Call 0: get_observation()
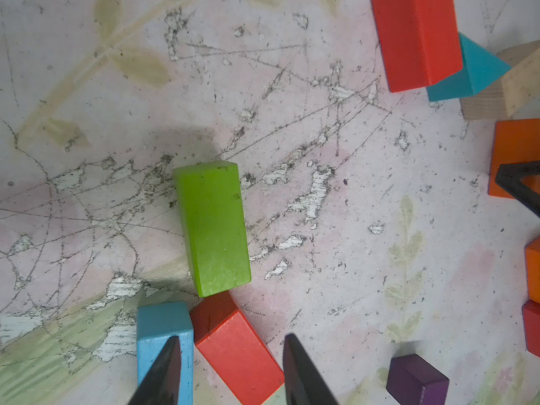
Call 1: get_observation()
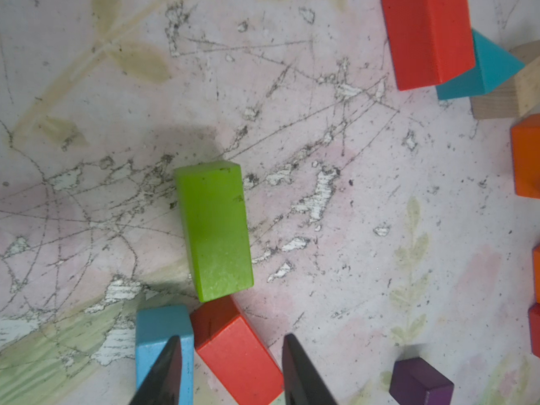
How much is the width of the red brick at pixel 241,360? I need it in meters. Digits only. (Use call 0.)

0.029

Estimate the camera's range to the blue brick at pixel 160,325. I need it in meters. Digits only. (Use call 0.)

0.146

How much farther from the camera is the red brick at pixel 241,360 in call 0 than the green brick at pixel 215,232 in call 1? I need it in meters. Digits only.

0.021

